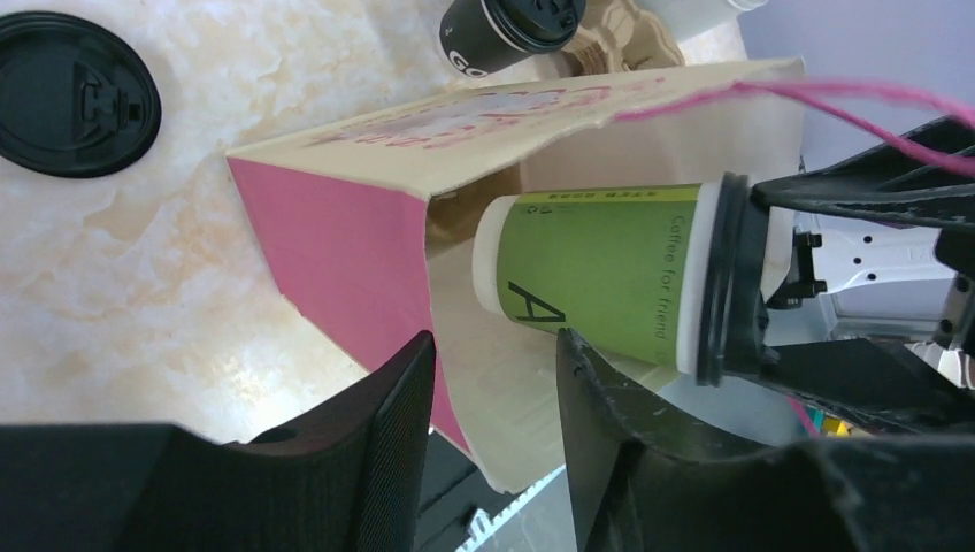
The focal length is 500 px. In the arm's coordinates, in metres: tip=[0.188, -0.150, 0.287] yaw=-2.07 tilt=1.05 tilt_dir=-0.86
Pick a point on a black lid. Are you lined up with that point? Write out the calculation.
Black lid: pixel (79, 94)
Going straight down, the gripper lands at: (308, 324)
Error right in the picture ≈ -0.141 m
Error up in the picture ≈ 0.138 m
Picture right, in the arm's axes = (cos(yaw), sin(yaw)) = (cos(-2.07), sin(-2.07)) = (-0.479, -0.878)
Picture up, in the arm's axes = (-sin(yaw), cos(yaw)) = (0.878, -0.479)
Move = error right × picture right + error up × picture up = -0.141 × (-0.479, -0.878) + 0.138 × (0.878, -0.479) = (0.189, 0.058) m
Target = tip + move = (0.188, -0.150) + (0.189, 0.058) = (0.377, -0.092) m
Distance to move = √(0.189² + 0.058²) = 0.198 m
Lined up (within 0.02 m)? 0.198 ≥ 0.02, so no
